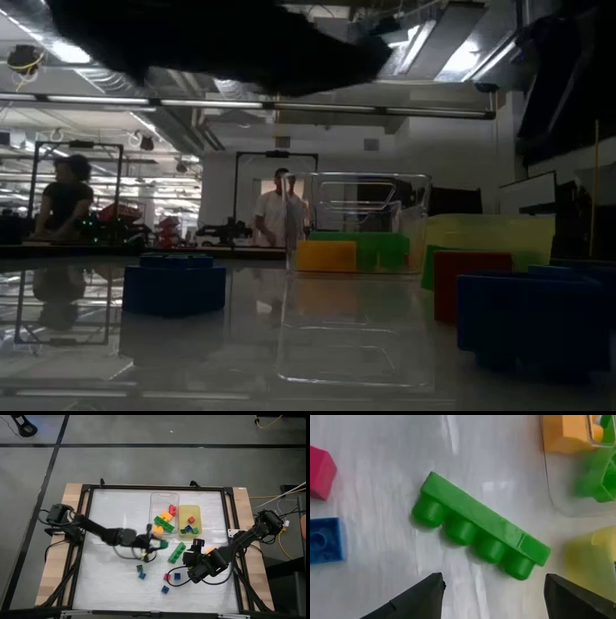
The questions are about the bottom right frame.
How far does the blue cube @ <313, 541> sit from the gripper fingertips?
0.140 metres
How far does the long green studded bar @ <480, 526> sit from the gripper fingertips?
0.094 metres
